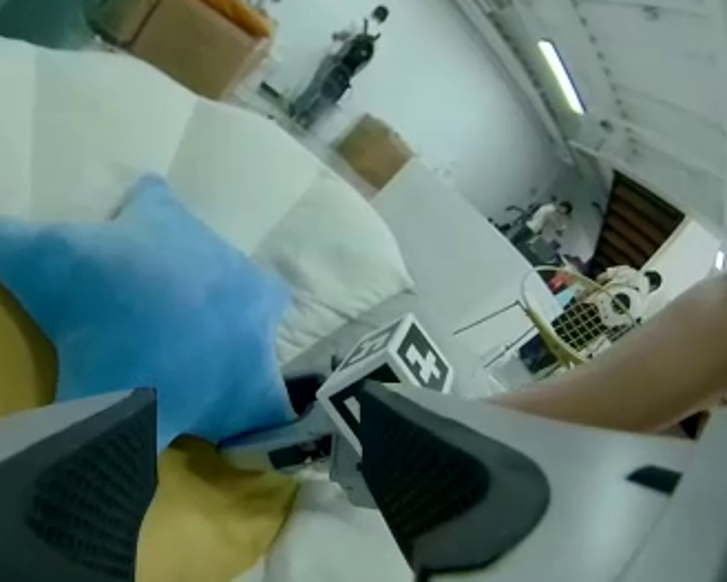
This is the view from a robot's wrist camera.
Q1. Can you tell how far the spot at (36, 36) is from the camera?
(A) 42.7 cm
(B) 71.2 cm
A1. A

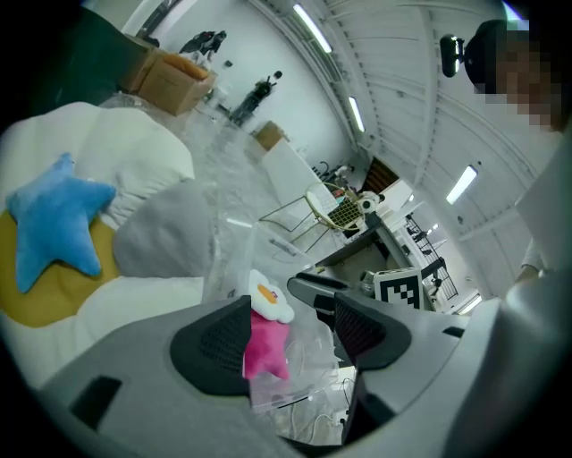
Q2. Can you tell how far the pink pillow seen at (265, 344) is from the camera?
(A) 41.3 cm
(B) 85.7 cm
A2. A

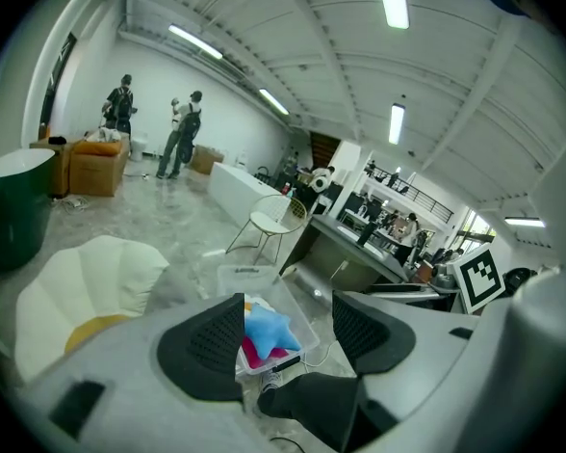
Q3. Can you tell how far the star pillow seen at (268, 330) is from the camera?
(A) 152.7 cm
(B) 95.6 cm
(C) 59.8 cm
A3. C

